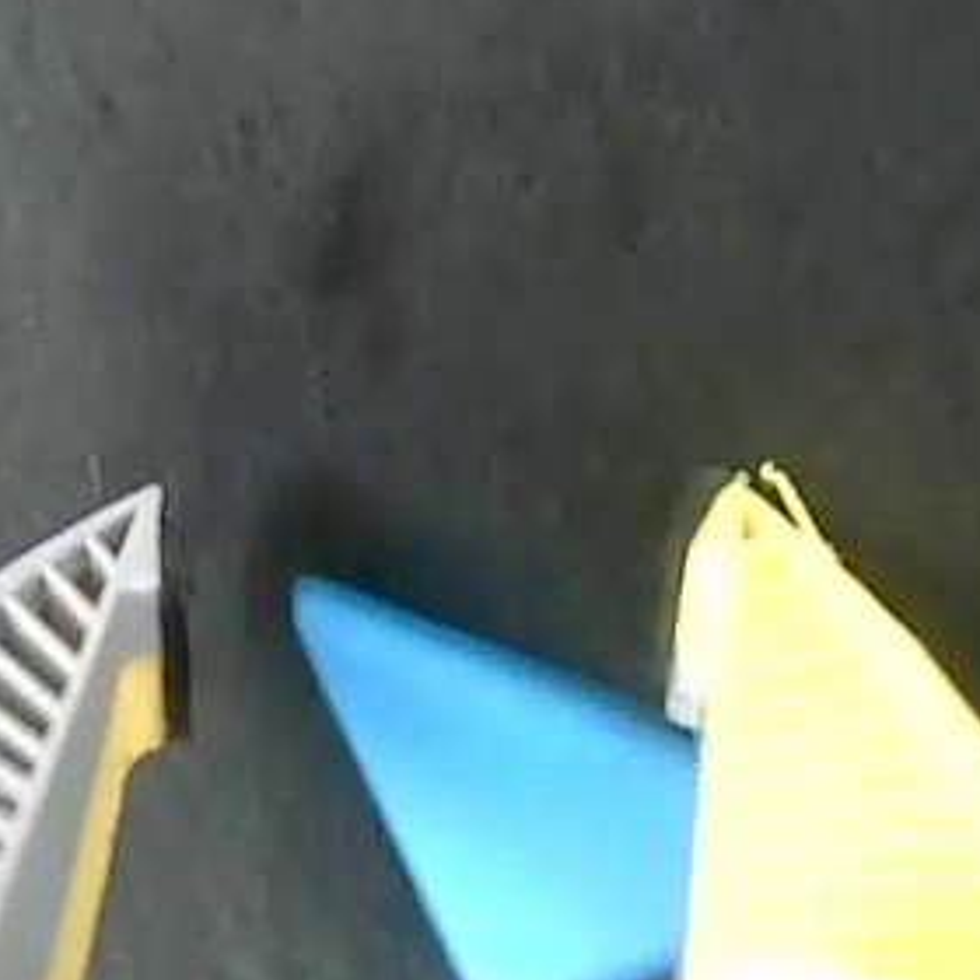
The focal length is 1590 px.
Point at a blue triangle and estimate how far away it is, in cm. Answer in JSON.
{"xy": [530, 806], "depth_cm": 11.2}
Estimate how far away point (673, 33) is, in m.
0.11
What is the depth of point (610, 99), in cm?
11.5
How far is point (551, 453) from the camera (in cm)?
11.8
